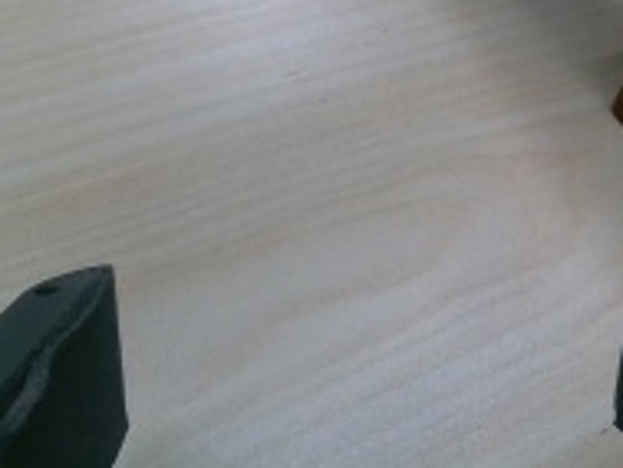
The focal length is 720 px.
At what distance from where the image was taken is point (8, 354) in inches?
2.87

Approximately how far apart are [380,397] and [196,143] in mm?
70

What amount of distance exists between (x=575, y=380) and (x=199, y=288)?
0.240ft

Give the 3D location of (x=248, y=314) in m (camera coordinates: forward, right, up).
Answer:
(0.136, -0.012, -0.016)

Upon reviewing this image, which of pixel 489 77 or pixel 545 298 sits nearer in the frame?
pixel 545 298

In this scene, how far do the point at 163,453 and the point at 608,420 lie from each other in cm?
8.0

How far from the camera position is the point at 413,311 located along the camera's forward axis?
0.455 feet

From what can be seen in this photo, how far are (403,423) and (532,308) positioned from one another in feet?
0.119

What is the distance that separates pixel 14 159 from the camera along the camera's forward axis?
15.4cm

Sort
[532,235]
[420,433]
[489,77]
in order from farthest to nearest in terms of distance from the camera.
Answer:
1. [489,77]
2. [532,235]
3. [420,433]

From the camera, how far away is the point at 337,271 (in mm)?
143

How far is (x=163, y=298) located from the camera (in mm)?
137

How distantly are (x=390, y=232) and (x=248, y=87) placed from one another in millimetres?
51

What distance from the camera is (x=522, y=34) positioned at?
0.186 meters

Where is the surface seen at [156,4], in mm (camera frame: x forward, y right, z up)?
(184, -40, 59)

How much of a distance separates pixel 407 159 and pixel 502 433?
63 mm

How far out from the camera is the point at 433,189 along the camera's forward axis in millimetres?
156

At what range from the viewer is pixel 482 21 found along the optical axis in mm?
188

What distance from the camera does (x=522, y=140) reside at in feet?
0.543

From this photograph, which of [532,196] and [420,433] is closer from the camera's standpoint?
[420,433]

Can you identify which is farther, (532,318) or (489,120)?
(489,120)

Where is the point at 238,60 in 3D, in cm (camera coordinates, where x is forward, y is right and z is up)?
(17.5, -1.8, 4.2)

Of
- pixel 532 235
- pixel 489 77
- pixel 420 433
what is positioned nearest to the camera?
pixel 420 433
